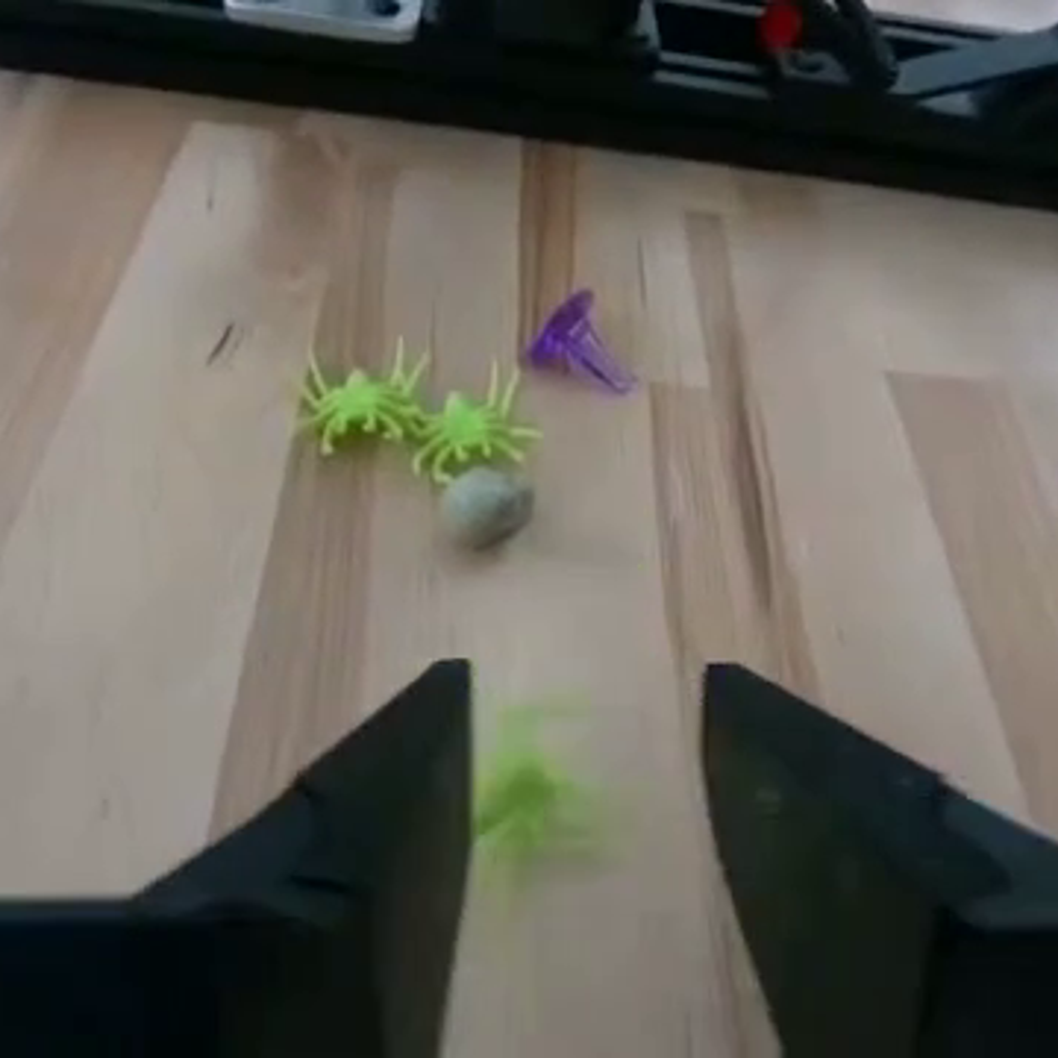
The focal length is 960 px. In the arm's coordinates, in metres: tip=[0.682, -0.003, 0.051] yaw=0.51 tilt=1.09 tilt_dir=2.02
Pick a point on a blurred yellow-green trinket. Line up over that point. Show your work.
Blurred yellow-green trinket: at (527, 794)
Going straight down, the gripper lands at: (538, 854)
Gap right in the image ≈ -0.002 m
Gap up in the image ≈ 0.009 m
Image right, in the arm's axes = (cos(yaw), sin(yaw)) = (cos(0.51), sin(0.51)) = (0.873, 0.488)
Image up, in the arm's axes = (-sin(yaw), cos(yaw)) = (-0.488, 0.873)
Move = gap right × image right + gap up × image up = -0.002 × (0.873, 0.488) + 0.009 × (-0.488, 0.873) = (-0.006, 0.007) m
New position = tip + move = (0.682, -0.003) + (-0.006, 0.007) = (0.676, 0.004) m
Distance to move = √((-0.006)² + 0.007²) = 0.009 m
Lined up already (within 0.02 m)? 0.009 < 0.02, so yes
